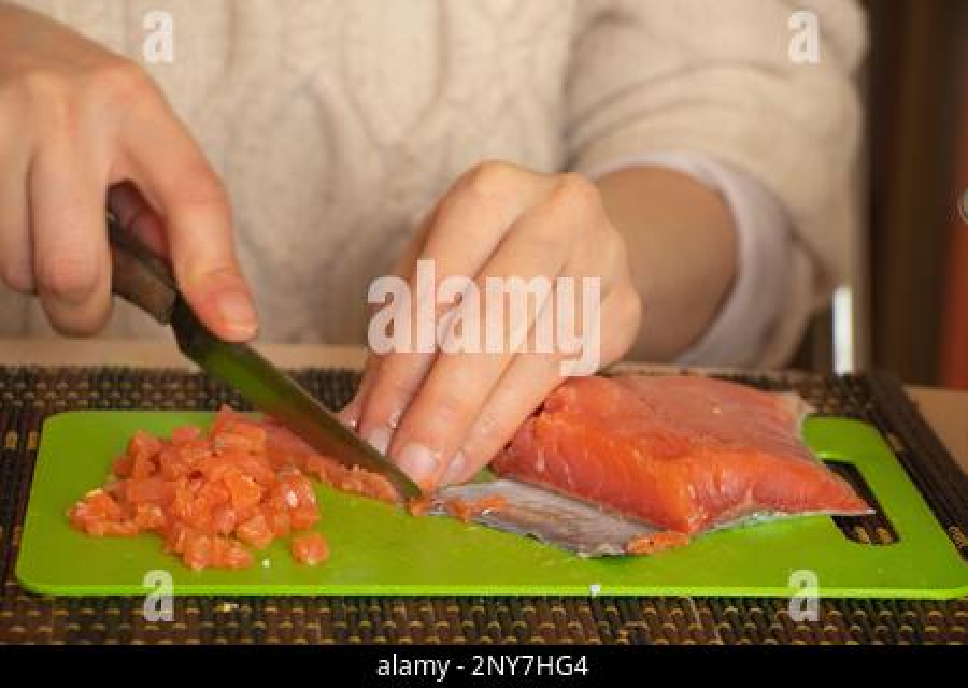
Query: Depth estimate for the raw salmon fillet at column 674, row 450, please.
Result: 42.8 inches.
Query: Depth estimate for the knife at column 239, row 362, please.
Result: 43.5 inches.
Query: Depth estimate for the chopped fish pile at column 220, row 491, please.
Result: 41.2 inches.
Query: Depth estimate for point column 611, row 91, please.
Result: 55.1 inches.
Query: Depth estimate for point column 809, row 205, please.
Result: 55.2 inches.
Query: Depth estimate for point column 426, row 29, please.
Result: 54.9 inches.
